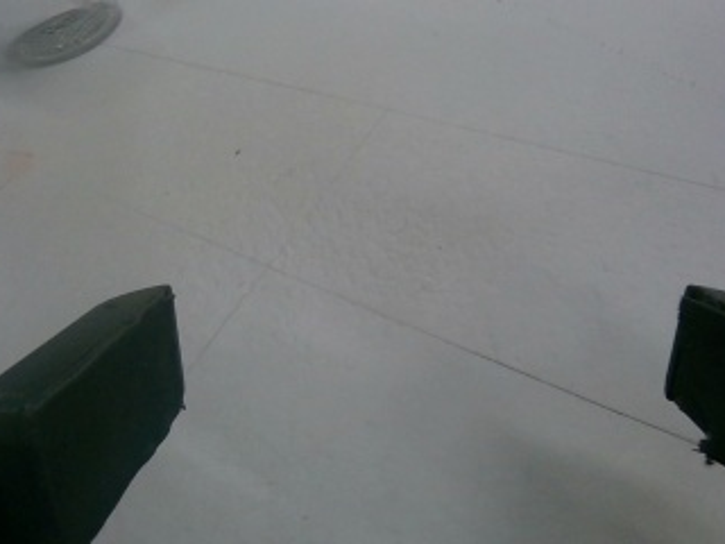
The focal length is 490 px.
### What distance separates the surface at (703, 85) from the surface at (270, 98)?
19.2 cm.

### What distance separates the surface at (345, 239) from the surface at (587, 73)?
13.4 cm.

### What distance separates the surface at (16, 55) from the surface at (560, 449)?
36.5 cm.

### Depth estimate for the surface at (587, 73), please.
21.5 cm.

